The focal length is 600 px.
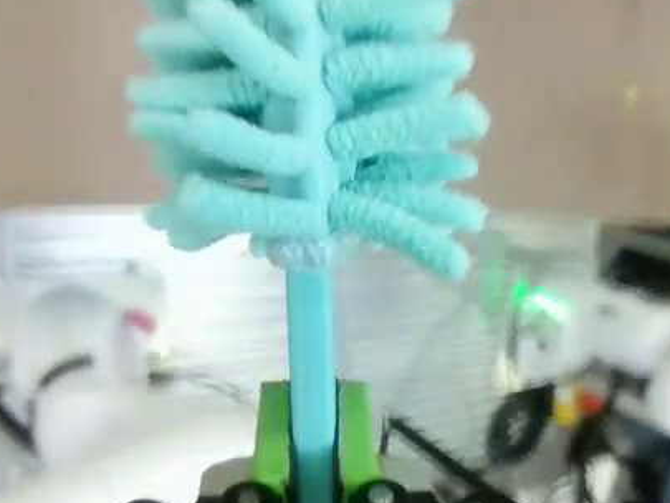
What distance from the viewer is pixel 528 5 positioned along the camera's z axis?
27.78 inches

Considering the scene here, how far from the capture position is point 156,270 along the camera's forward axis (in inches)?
27.70

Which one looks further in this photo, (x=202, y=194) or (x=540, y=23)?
(x=540, y=23)

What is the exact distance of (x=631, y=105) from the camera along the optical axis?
85.6 cm

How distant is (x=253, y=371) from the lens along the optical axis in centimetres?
79.6

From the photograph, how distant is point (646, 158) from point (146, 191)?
0.79 metres

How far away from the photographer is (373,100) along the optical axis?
10.8 cm

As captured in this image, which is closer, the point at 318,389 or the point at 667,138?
the point at 318,389

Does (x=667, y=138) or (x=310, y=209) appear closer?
(x=310, y=209)

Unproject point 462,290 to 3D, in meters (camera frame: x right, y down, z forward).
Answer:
(0.205, 0.062, 0.951)

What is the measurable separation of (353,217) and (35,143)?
460 millimetres

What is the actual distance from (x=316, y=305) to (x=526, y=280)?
3.174 feet

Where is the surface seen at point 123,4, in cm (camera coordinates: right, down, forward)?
(-18.6, -22.0, 48.0)

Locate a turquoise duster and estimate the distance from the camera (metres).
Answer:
[311, 63], 0.100 metres

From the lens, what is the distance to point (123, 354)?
0.57 metres

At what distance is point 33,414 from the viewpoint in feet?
1.53

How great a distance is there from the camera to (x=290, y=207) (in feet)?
0.33

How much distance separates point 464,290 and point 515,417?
320mm
